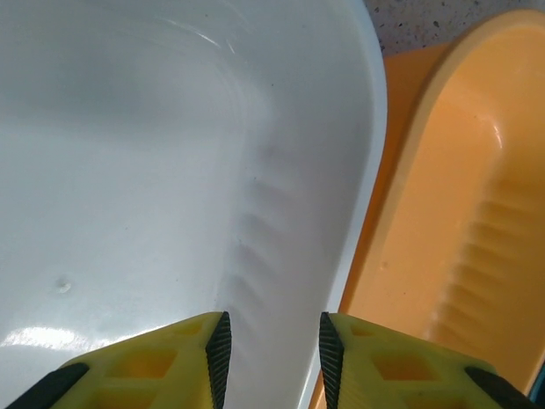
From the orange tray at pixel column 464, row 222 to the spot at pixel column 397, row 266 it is 58 millimetres.
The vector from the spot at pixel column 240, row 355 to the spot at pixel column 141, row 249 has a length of 60 millimetres.
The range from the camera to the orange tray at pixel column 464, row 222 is 228 millimetres.
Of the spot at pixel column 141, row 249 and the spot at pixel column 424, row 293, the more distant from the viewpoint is the spot at pixel column 424, row 293.
